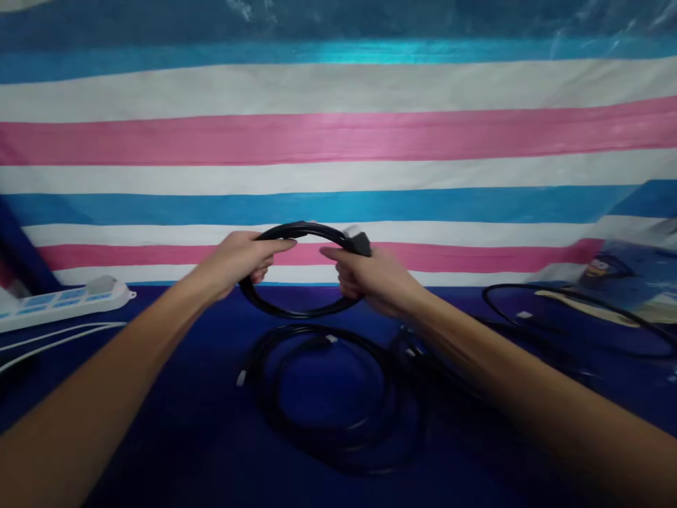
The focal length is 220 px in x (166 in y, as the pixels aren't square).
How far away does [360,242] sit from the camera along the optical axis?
227mm

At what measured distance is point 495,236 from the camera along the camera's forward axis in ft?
1.599

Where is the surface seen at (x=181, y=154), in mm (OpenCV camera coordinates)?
(-206, -179, 253)

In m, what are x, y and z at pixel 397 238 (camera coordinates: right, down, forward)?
(0.104, -0.039, 0.466)

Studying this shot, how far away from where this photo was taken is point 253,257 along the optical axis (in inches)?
7.13

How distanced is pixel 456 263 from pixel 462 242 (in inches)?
2.18

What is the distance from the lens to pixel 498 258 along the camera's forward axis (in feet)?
1.684

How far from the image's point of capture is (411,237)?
0.470 metres

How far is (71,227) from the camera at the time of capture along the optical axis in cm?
28.6

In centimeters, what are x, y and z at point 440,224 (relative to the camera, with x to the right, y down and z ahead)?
(17.4, -7.0, 46.8)

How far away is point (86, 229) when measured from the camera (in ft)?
0.965

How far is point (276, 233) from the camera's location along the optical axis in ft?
0.714

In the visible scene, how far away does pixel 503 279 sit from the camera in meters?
0.585
